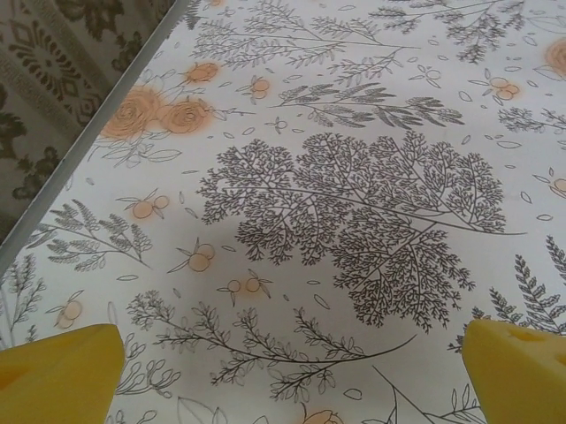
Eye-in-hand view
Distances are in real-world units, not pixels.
Straight-line distance, pixel (279, 47) to pixel (407, 389): two hundred twenty-six millimetres.
Straight-line distance, pixel (477, 278) to pixel (207, 253): one hundred thirty-one millimetres.
Straight-line distance, pixel (339, 208) to pixel (243, 404): one hundred three millimetres.
Of the two, pixel (407, 389) and pixel (279, 47), the one nearest the camera is pixel (407, 389).
